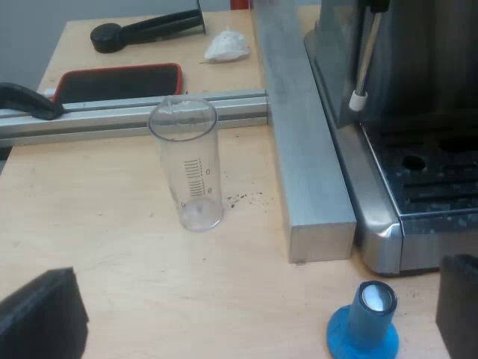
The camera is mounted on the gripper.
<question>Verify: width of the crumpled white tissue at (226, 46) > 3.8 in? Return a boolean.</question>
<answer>False</answer>
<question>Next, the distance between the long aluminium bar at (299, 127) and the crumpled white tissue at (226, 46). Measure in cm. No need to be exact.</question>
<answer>I get 22 cm.</answer>
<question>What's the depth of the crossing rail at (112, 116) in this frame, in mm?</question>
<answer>It's about 486 mm away.</answer>
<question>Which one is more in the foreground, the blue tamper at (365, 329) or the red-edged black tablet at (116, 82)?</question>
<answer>Should be the blue tamper.</answer>
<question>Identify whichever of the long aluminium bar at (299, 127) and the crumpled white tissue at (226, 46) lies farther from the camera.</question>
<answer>The crumpled white tissue is further.</answer>
